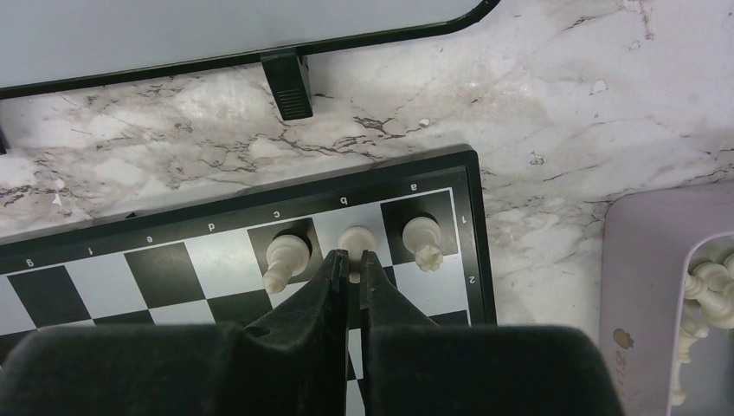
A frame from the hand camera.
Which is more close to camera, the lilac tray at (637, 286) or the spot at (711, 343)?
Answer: lilac tray at (637, 286)
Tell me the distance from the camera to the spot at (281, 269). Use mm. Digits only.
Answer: 155
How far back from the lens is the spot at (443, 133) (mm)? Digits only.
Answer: 176
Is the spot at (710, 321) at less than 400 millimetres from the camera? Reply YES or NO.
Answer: YES
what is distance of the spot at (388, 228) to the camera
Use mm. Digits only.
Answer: 174
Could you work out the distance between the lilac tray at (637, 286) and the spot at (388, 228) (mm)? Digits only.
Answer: 116
